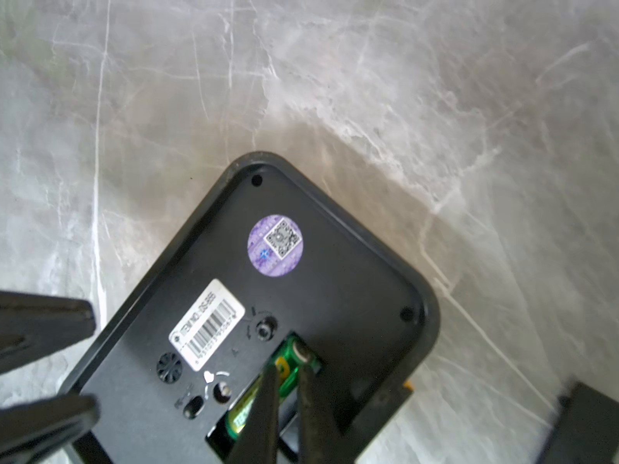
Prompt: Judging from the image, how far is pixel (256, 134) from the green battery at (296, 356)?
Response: Roughly 11.2 centimeters.

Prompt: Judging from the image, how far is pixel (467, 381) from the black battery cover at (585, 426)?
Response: Roughly 4.3 centimeters.

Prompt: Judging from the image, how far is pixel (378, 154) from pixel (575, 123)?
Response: Roughly 8.9 centimeters.

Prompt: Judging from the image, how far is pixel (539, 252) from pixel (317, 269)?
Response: Roughly 10.5 centimeters.

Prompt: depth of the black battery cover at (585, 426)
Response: Roughly 11.8 centimeters.

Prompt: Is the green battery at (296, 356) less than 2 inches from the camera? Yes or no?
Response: No.

